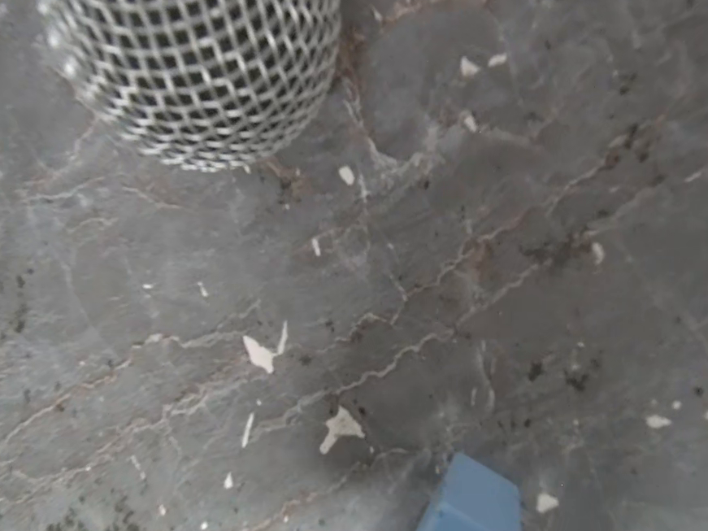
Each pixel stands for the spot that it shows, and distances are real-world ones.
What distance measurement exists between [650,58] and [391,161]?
5.2 cm

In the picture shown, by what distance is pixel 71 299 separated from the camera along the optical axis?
0.139 meters

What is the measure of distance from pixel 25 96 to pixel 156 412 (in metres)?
0.080

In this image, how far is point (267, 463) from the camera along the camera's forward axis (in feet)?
0.407

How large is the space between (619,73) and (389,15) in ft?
0.154

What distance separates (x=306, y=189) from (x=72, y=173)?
0.060 meters

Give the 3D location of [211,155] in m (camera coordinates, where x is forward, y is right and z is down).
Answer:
(0.100, -0.025, -0.017)

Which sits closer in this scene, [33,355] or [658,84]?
[658,84]

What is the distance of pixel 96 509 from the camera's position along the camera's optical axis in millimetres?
137

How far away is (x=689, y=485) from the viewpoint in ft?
0.326

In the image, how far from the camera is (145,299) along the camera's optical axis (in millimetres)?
133

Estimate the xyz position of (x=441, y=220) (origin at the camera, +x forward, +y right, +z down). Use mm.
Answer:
(114, 18, -8)

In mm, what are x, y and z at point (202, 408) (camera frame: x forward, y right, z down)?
(129, -36, 33)

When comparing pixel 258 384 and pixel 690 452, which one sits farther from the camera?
pixel 258 384

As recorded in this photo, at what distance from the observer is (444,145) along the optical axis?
0.115 metres

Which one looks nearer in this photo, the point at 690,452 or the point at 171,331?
the point at 690,452

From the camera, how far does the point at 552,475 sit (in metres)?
0.107

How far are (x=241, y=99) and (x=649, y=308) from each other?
0.083 meters

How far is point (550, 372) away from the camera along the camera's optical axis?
0.352 ft

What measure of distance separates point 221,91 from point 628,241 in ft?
0.256

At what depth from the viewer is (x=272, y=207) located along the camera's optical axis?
12.5 centimetres
